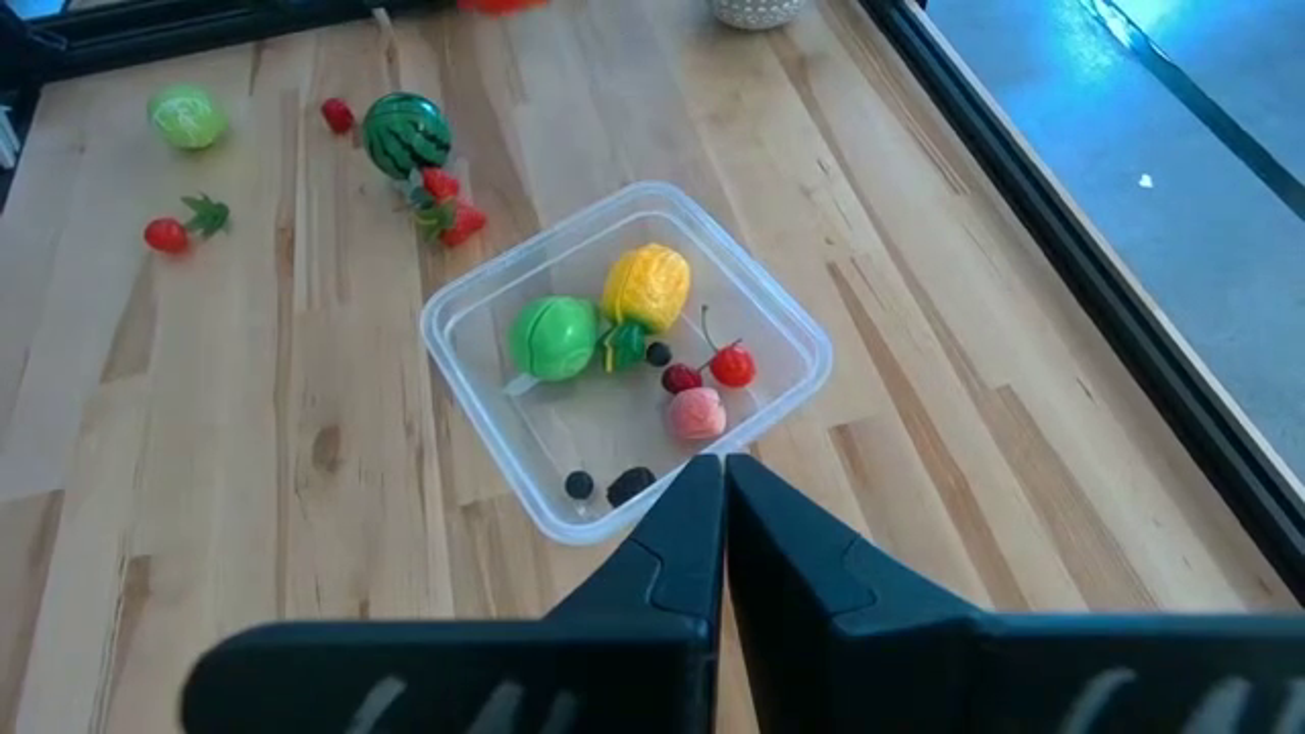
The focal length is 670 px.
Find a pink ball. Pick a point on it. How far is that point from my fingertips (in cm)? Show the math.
Where the fingertips would meet: pixel (727, 484), depth: about 10.9 cm
Pink ball: pixel (696, 414), depth: about 37.4 cm
Forward = object depth - fingertip depth = 37.4 - 10.9 = 26.5 cm
Right of the fingertips: about 0.8 cm
Down from the fingertips: about 0.7 cm
Straight-line distance = sqrt(forward^2 + right^2 + down^2) = sqrt(26.5^2 + 0.8^2 + 0.7^2) = 26.5 cm
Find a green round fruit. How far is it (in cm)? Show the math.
Location: (404, 125)
Edge pixels: (368, 148), (446, 118)
Size in the image = sqrt((446 - 368)^2 + (148 - 118)^2) = 84 px
Real size: about 5.7 cm
Distance = focal length * real size / size in the image = 670 * 5.7 / 84 = 45.5 cm
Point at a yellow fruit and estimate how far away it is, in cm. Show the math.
Location: (645, 292)
Edge pixels: (608, 274), (686, 297)
Size in the image = sqrt((686 - 608)^2 + (297 - 274)^2) = 81 px
Real size: about 4.8 cm
Distance = focal length * real size / size in the image = 670 * 4.8 / 81 = 39.7 cm
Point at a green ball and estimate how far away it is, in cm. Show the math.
Location: (188, 119)
Edge pixels: (164, 138), (207, 94)
Size in the image = sqrt((207 - 164)^2 + (138 - 94)^2) = 62 px
Real size: about 4.6 cm
Distance = focal length * real size / size in the image = 670 * 4.6 / 62 = 49.7 cm
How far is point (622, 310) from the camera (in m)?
0.393
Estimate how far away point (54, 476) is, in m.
0.391
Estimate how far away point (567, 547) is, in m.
0.360
